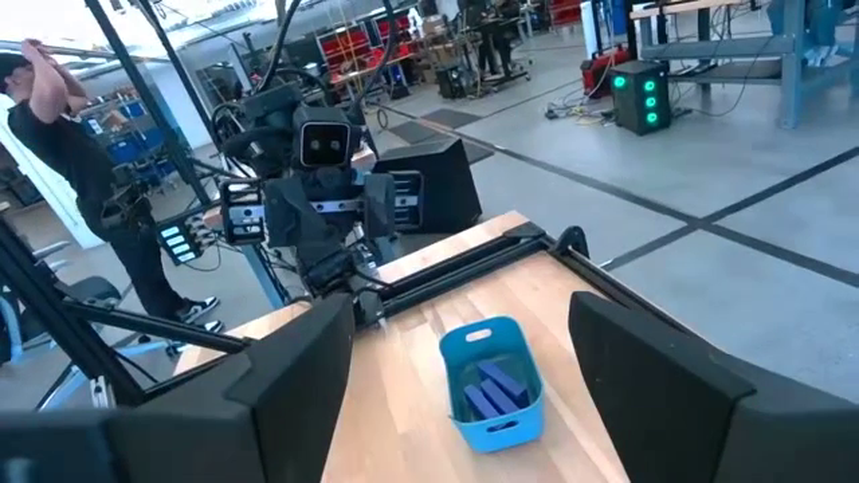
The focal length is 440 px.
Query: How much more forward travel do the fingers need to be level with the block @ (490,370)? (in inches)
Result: Approximately 13.5 in.
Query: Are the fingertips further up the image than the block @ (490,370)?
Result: Yes.
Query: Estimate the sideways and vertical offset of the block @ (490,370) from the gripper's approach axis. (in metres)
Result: It's 0.064 m right and 0.281 m down in the gripper's frame.
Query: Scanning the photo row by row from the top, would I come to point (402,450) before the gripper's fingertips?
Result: No.
